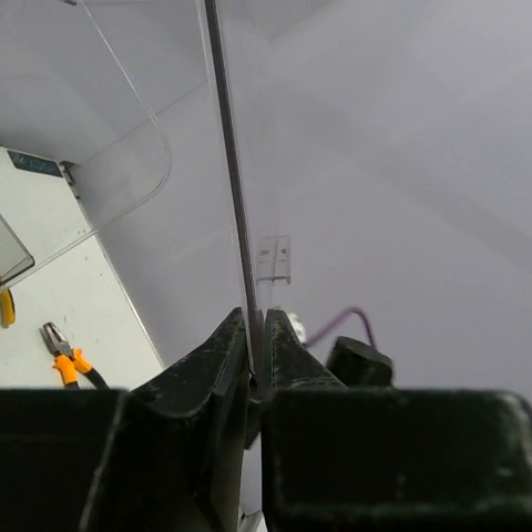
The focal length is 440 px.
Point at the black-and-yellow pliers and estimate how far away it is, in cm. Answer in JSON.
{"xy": [69, 360], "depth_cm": 56.2}
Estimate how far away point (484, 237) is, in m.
0.700
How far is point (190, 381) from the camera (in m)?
0.083
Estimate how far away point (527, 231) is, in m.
0.685
